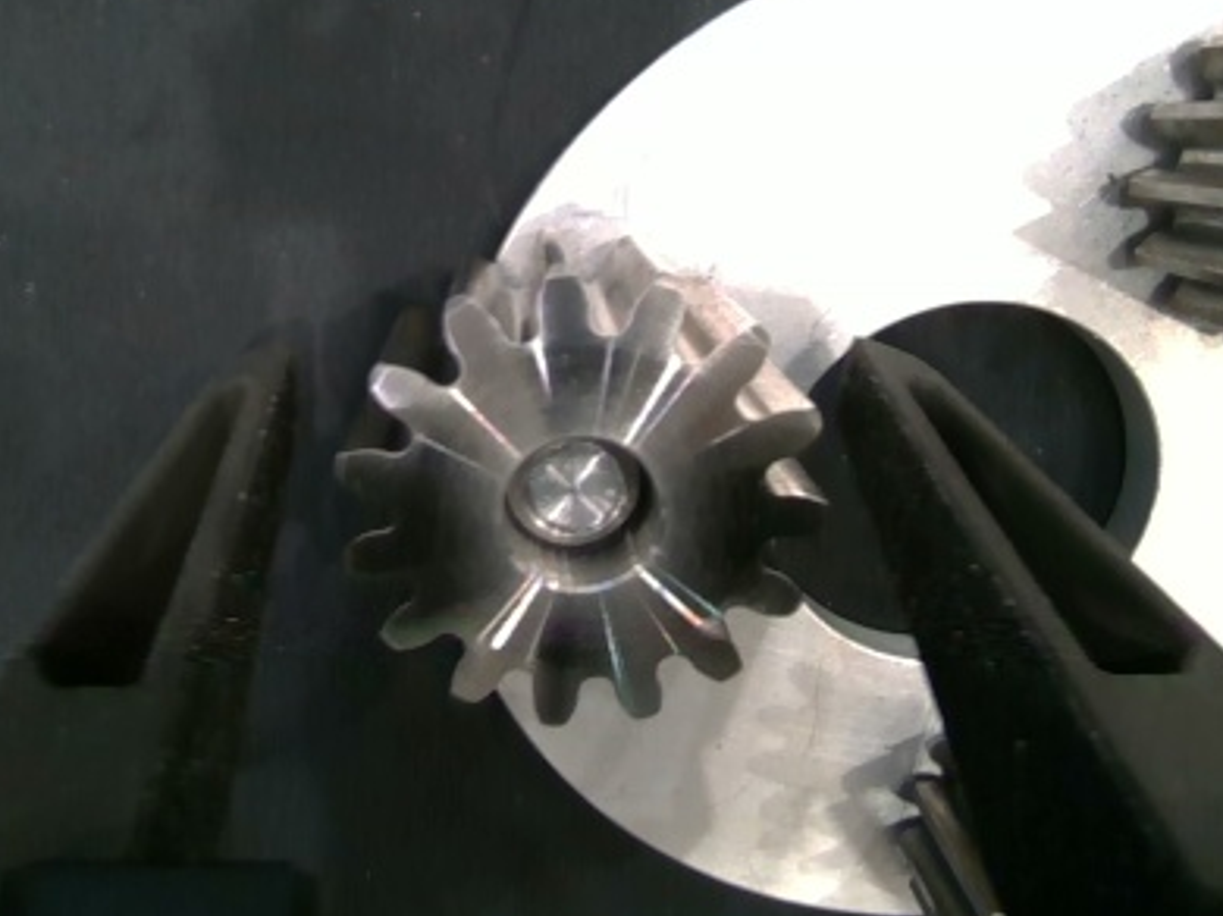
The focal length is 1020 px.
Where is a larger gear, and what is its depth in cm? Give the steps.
Position in the image: (591, 484)
Edge pixels: (451, 636), (742, 316)
Span in the image = √((742 − 451)² + (636 − 316)²) = 433 px
Actual span ≈ 4.5 cm
Depth = focal length × actual span ÷ span in the image = 1020 × 4.5 ÷ 433 = 10.6 cm
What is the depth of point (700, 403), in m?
0.099
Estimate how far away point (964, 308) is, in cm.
13.2
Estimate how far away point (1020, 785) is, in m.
0.083
